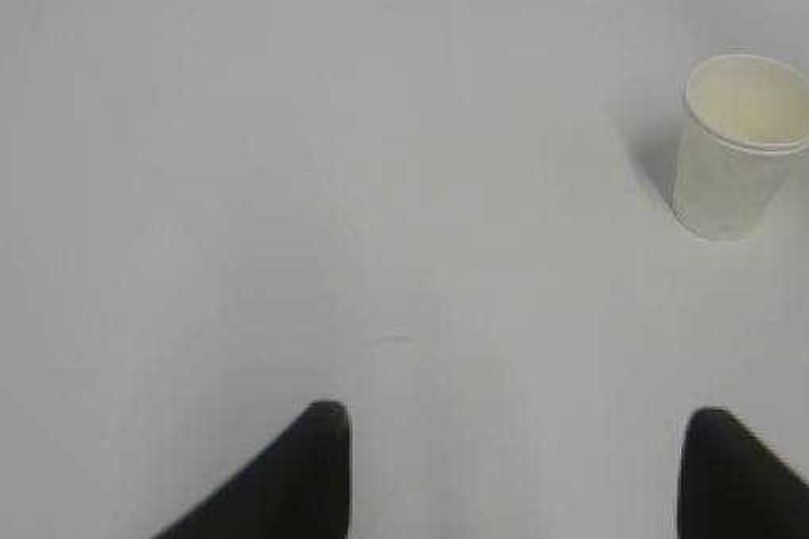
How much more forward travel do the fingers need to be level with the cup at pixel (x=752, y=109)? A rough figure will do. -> roughly 30 cm
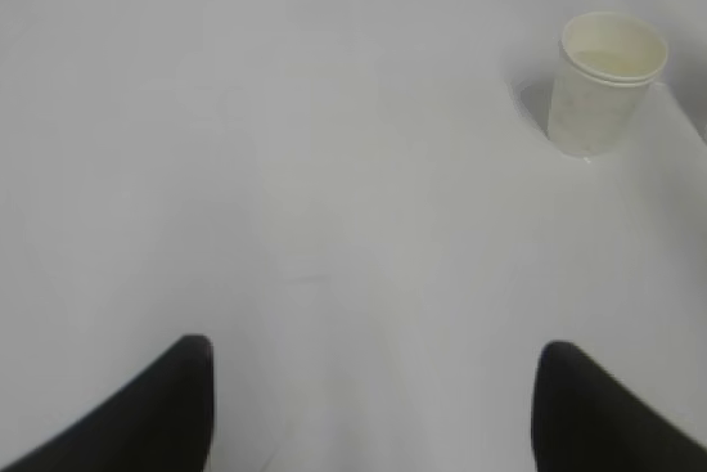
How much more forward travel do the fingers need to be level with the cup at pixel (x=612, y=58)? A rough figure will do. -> roughly 32 cm
